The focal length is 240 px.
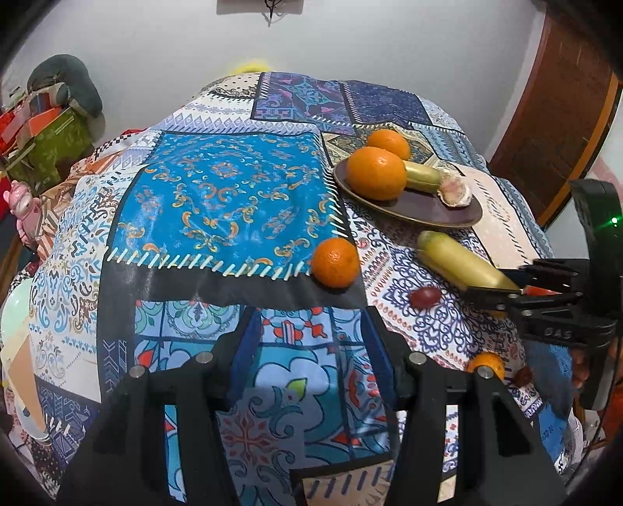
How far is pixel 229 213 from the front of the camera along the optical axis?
0.208m

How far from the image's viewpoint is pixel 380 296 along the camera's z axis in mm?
184

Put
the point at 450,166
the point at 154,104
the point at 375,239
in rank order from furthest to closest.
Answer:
the point at 154,104 > the point at 450,166 > the point at 375,239

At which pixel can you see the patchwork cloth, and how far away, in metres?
[234, 195], 0.220 metres

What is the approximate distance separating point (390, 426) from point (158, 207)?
24.8cm

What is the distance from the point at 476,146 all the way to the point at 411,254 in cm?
218.3

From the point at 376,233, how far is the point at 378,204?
38 mm

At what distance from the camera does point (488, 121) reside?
140.6 centimetres

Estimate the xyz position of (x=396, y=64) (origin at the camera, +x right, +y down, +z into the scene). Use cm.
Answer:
(48.7, -108.7, 101.8)

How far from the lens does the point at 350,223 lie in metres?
0.228

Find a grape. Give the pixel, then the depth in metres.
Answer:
(425,297), 0.175 metres

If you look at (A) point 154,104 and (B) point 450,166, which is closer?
(B) point 450,166

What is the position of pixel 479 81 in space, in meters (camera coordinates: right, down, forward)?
(1.233, -1.245, 1.095)

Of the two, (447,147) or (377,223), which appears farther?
(447,147)

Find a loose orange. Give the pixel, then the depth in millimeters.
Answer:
(336, 263), 168 millimeters

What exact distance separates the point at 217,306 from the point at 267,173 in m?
0.165

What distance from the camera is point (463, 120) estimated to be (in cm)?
139.6

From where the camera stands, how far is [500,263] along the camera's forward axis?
0.739ft

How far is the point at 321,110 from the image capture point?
0.422m

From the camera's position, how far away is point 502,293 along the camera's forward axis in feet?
0.452
